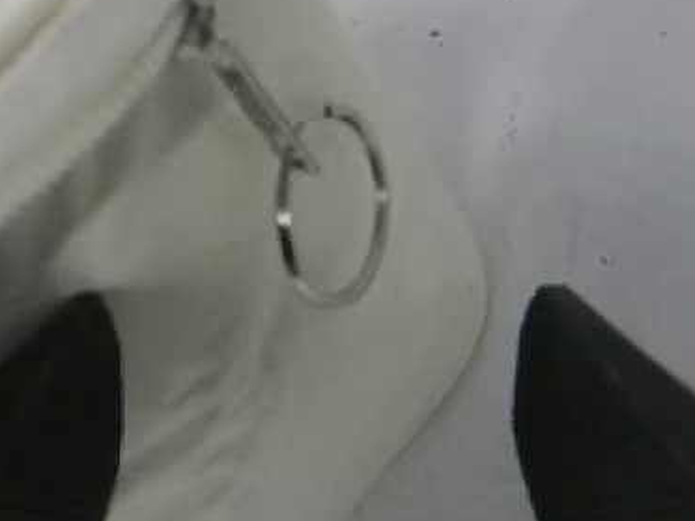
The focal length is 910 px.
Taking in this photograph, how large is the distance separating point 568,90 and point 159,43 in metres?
0.16

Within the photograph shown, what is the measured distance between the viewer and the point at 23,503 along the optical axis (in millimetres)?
89

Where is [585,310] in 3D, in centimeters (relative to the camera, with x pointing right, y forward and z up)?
(2.8, 11.1, -0.6)

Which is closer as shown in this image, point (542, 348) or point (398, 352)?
point (542, 348)

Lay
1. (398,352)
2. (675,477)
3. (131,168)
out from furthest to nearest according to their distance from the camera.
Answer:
1. (398,352)
2. (131,168)
3. (675,477)

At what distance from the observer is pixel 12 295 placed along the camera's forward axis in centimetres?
10.7

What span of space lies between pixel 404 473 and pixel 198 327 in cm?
8.7

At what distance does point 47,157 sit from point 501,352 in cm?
13.8

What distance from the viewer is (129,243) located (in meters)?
0.12

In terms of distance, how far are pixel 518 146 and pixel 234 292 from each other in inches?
4.68

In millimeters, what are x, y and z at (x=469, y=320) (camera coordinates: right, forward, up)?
(28, 210, -13)

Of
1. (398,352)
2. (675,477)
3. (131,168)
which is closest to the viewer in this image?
(675,477)

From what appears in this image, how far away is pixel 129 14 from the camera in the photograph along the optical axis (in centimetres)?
9.5

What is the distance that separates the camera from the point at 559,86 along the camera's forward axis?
0.783ft

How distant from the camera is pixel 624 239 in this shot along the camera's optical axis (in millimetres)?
215

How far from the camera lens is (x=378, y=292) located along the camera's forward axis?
0.18 meters

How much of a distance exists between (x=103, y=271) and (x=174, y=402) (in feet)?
0.10

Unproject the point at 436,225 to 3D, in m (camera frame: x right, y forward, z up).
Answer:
(0.019, 0.195, 0.008)

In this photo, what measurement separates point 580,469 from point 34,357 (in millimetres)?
59

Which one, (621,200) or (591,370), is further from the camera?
(621,200)

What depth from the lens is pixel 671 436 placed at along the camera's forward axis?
8.5cm

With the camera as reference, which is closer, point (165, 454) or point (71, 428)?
point (71, 428)

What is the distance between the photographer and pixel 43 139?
93 mm
